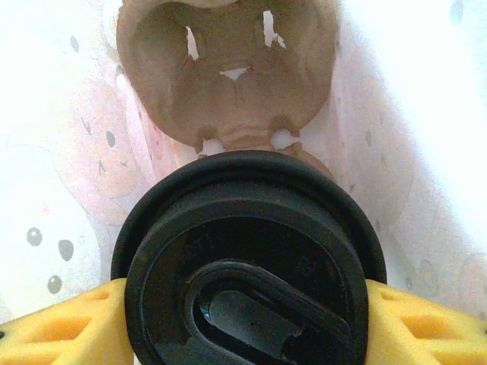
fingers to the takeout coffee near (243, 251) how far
The fingertips are 2.2 centimeters from the takeout coffee near (243, 251).
